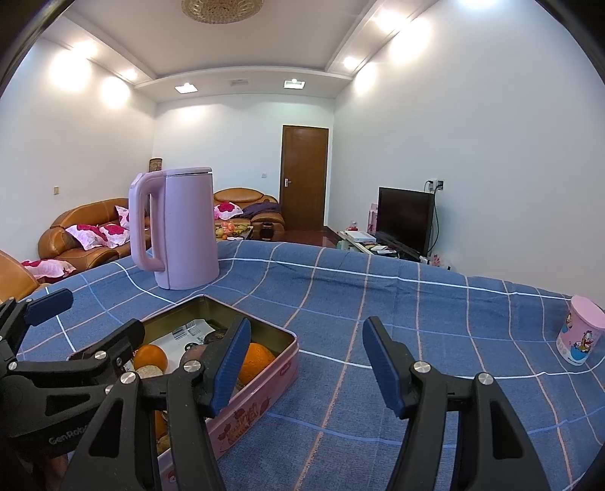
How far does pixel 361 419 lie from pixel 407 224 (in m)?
1.72

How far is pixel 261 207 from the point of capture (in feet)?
11.47

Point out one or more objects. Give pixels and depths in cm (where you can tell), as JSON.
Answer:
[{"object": "wooden door", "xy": [304, 177], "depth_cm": 420.3}, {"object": "pink cartoon cup", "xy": [580, 334]}, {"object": "dark TV", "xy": [407, 219], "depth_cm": 165.5}]

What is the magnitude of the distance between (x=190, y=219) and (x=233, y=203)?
11.482 feet

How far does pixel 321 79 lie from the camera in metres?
2.96

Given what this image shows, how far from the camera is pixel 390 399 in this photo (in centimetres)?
7.1

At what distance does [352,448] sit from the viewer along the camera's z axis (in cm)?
13.4

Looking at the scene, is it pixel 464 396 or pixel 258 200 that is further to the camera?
pixel 258 200

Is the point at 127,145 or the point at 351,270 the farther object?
the point at 127,145

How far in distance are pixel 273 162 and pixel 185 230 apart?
4.06 m

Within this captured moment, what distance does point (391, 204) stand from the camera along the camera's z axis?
1.86m

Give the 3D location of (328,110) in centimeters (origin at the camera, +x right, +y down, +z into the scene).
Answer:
(45.6, -292.9, 384.2)

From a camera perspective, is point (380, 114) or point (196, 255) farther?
point (380, 114)

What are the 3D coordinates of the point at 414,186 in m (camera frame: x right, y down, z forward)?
(0.931, -0.626, 1.752)

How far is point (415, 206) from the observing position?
1534 mm

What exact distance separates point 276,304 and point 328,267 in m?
0.11

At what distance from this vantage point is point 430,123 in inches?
54.85

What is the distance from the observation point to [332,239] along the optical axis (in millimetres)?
3982
